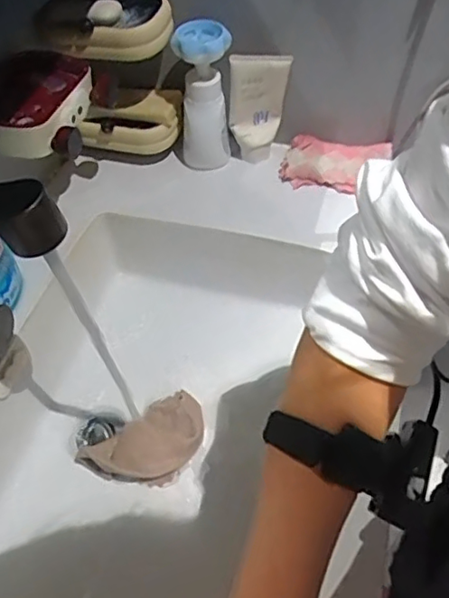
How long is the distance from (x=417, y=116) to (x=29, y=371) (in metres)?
0.577

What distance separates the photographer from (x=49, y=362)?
0.706 metres

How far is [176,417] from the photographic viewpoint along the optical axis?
67.6cm

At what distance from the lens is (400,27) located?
68.4 cm

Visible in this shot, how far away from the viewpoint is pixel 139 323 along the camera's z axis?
2.577ft

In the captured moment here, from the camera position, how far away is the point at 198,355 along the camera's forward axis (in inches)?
29.86

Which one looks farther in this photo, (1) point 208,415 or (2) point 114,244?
(2) point 114,244

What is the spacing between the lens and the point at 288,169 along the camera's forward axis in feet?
2.615

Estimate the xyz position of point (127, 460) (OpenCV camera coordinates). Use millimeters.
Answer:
(-104, 173, 635)

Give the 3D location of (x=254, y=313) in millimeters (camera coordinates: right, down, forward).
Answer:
(40, 19, 800)

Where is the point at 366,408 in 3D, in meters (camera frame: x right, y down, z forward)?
(0.090, 0.070, 0.381)

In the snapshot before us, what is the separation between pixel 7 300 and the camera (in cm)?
65.4

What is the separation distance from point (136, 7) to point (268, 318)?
43.4cm

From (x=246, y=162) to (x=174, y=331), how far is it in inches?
10.36

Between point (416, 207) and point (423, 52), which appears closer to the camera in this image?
point (416, 207)

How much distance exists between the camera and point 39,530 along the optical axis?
2.028ft

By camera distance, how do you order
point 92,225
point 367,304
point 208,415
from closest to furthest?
point 367,304
point 208,415
point 92,225

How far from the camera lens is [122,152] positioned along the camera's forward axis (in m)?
0.818

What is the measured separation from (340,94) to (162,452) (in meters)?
0.503

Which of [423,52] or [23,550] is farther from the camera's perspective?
[423,52]

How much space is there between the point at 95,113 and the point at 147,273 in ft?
0.760

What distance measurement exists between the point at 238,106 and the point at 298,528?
21.98 inches

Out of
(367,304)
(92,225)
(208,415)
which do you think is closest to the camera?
(367,304)
